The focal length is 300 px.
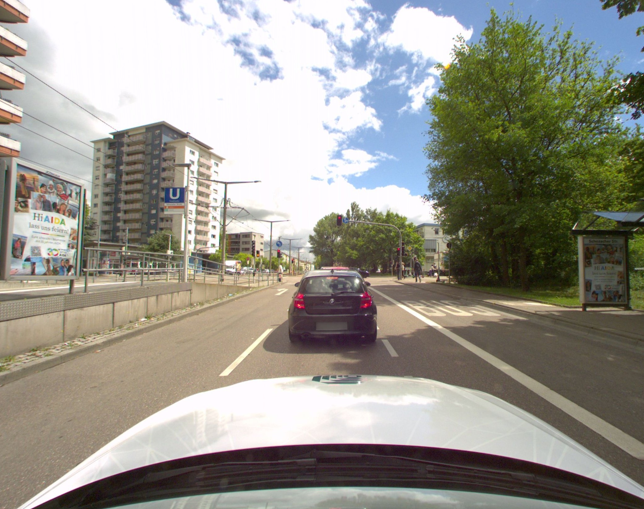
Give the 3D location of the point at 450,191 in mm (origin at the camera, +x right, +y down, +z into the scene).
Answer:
(7899, -3810, 18210)

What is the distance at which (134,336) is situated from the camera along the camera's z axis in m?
6.55

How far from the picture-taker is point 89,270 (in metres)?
6.35

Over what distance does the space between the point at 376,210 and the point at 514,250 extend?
52302 mm

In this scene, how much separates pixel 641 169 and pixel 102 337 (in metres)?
36.0

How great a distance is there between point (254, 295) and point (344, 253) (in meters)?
57.1

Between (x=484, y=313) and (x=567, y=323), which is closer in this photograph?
(x=567, y=323)

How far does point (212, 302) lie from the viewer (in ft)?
37.8

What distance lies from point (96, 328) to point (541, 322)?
10.4 m

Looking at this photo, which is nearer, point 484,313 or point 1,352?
point 1,352

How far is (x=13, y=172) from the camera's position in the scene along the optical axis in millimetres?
4877

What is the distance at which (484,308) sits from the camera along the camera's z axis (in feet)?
33.0

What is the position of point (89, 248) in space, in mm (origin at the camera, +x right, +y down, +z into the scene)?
(-4680, -117, 6286)

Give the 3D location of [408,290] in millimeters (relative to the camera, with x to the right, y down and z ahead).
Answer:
(5027, 2076, 17266)

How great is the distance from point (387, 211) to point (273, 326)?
218 feet

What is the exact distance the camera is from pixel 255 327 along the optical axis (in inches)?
285

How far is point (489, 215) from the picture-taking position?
14.1m

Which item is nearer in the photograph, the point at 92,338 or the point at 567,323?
the point at 92,338

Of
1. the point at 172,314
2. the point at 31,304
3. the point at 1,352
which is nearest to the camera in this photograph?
the point at 1,352

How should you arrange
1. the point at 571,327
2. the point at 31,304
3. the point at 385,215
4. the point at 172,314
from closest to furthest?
1. the point at 31,304
2. the point at 571,327
3. the point at 172,314
4. the point at 385,215

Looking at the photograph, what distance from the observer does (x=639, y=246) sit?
13939 mm

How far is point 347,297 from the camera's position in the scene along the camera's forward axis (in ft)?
17.8

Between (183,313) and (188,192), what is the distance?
409 cm
